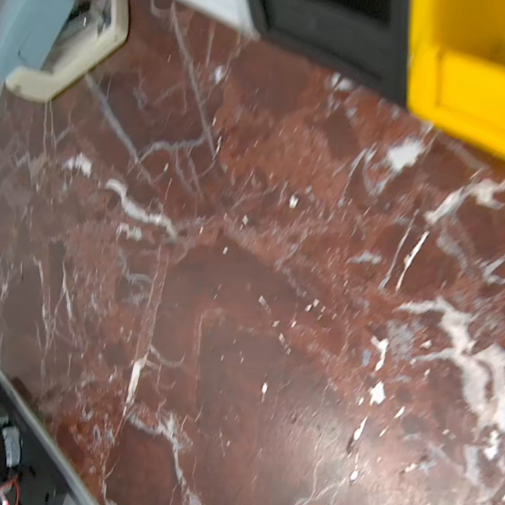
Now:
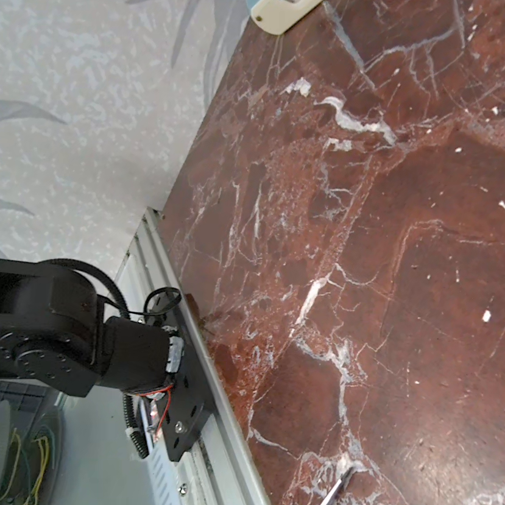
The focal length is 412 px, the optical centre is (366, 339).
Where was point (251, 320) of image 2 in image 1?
[84, 401]
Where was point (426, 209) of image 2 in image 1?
[210, 300]
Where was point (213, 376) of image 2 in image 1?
[59, 458]
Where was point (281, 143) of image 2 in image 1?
[74, 222]
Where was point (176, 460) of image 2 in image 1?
out of view
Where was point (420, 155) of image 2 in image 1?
[198, 251]
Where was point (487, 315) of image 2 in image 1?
[264, 387]
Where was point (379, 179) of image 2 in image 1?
[171, 269]
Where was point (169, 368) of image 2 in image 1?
[9, 462]
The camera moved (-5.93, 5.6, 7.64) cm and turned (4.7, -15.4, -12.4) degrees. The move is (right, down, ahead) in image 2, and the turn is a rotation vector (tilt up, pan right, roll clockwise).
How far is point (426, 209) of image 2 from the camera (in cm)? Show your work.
Match in image 1: (210, 300)
Lens distortion: small, but non-square pixels can throw off triangulation
Estimated depth ≈ 24.4 cm
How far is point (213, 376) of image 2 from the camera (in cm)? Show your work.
Match in image 1: (59, 458)
Lens distortion: small, but non-square pixels can throw off triangulation
Estimated depth ≈ 37.1 cm
